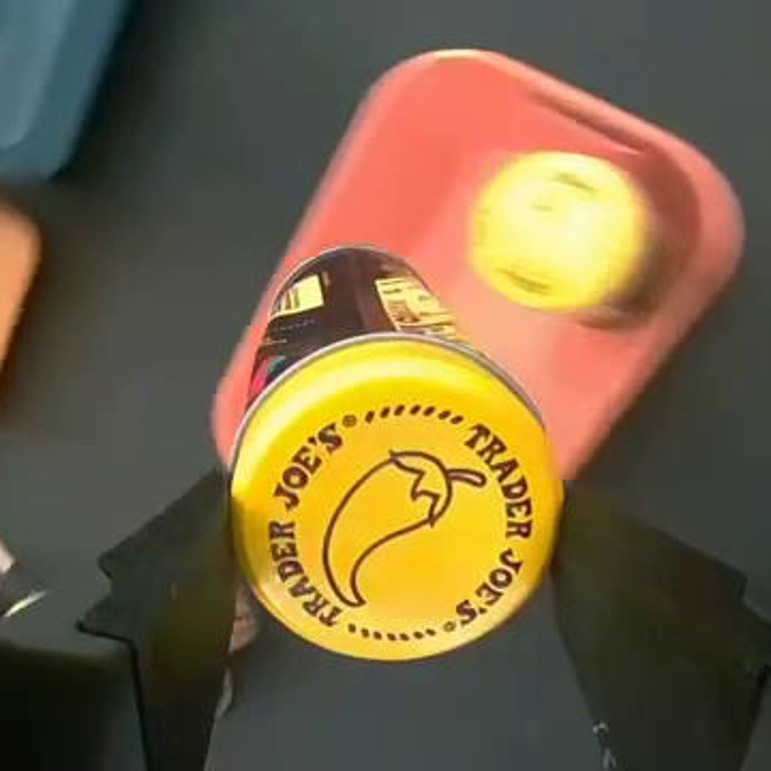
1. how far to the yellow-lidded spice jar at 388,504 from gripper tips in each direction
0.4 cm left, 0.6 cm up and 1.1 cm back
